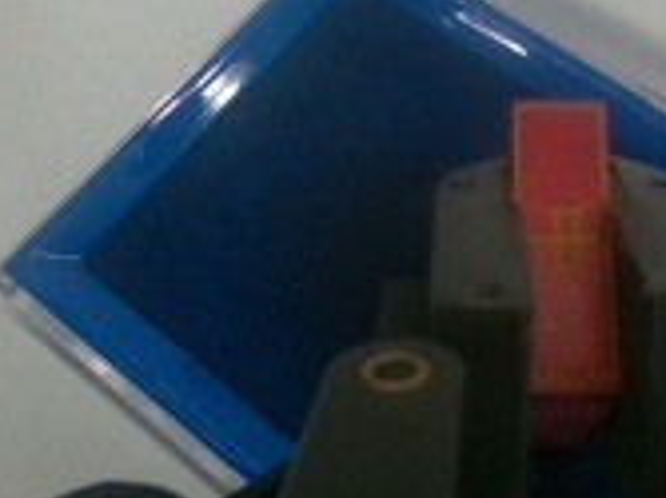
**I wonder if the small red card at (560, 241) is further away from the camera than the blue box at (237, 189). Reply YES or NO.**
NO

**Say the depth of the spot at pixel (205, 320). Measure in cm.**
13.4 cm

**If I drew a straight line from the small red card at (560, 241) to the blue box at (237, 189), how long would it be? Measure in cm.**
6.3 cm

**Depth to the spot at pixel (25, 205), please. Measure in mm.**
163 mm

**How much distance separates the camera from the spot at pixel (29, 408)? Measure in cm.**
15.1 cm

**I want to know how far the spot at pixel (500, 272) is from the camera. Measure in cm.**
8.1 cm

